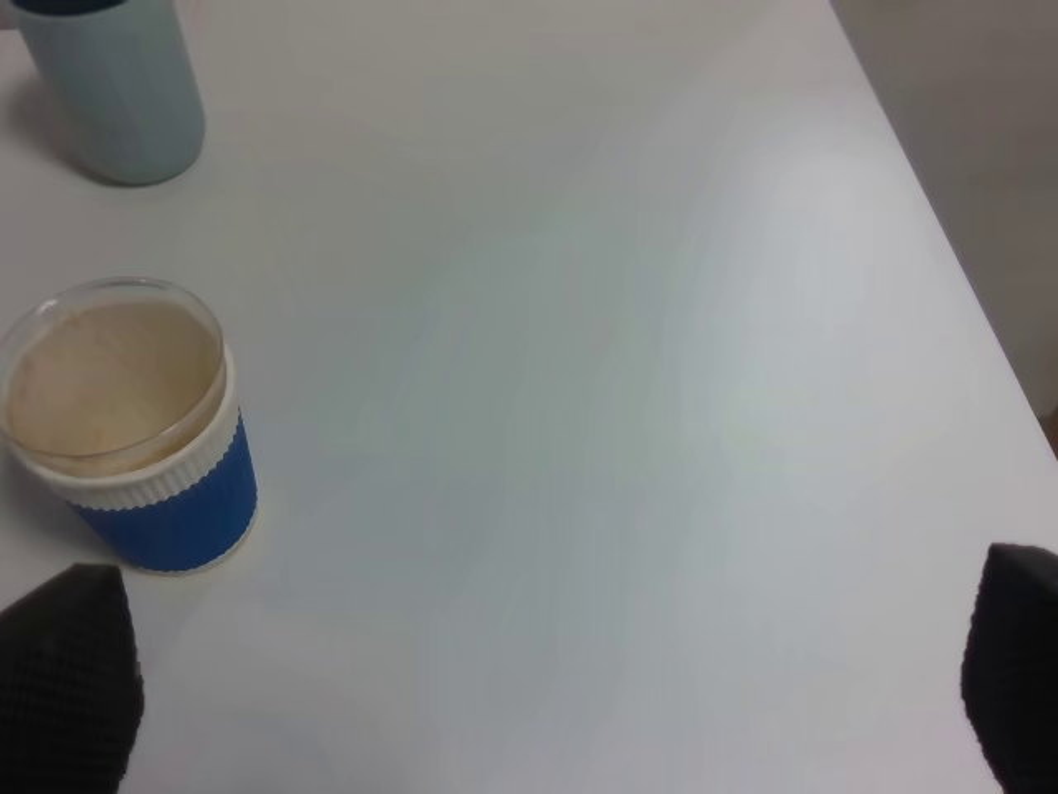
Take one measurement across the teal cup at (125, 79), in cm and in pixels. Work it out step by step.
Physical span ≈ 6.2 cm
Endpoints: (55, 100), (188, 62)
Apparent span = √((188 − 55)² + (100 − 62)²) = 138 px
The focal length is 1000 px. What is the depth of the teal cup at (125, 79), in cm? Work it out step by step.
Depth = focal length × physical span / apparent span = 1000 × 6.2 / 138 = 44.9 cm
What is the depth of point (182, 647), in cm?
35.5
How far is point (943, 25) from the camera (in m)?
0.70
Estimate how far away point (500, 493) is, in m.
0.41
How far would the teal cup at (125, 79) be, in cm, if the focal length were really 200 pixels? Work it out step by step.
Depth = focal length × physical span / apparent span = 200 × 6.2 / 138 = 9.0 cm
